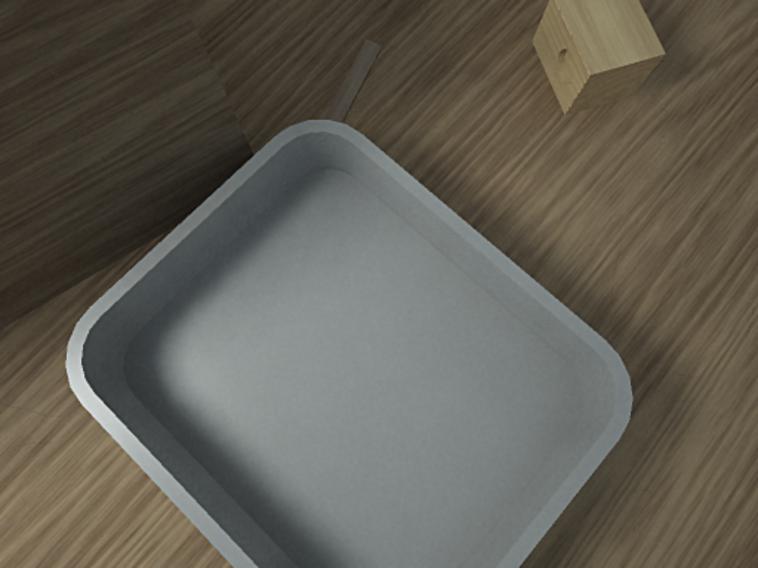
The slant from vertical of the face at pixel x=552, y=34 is 0 degrees.
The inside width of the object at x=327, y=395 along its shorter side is 19 centimeters.
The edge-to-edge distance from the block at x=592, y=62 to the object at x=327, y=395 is 13 centimeters.
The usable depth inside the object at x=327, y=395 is 5 centimeters.
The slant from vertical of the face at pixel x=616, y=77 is 0 degrees.
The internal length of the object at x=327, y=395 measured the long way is 23 centimeters.
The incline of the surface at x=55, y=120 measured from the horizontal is 90 degrees.
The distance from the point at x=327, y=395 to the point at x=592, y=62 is 26 centimeters.
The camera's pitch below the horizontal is 76 degrees.
